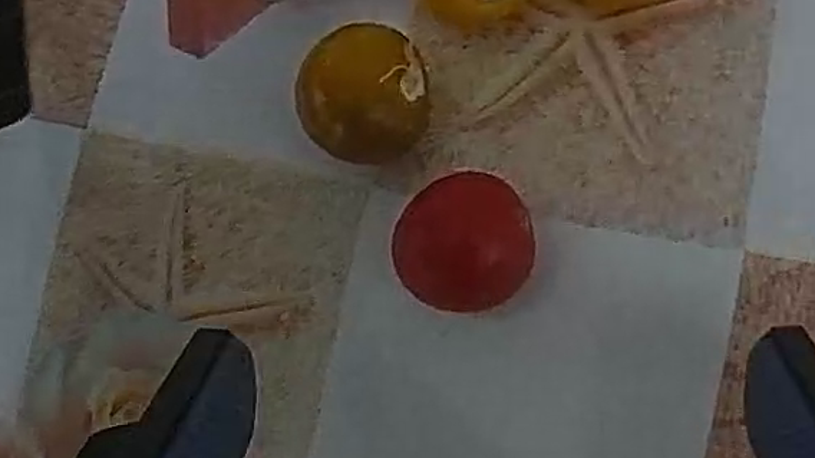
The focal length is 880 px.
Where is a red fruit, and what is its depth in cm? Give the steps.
Location: (465, 241)
Edges: (414, 296), (518, 192)
Size in the image = √((518 - 414)² + (296 - 192)²) = 147 px
Real size ≈ 2.2 cm
Depth = focal length × real size / size in the image = 880 × 2.2 / 147 = 13.2 cm
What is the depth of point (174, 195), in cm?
15.9
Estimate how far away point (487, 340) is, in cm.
14.0
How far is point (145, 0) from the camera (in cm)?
17.3
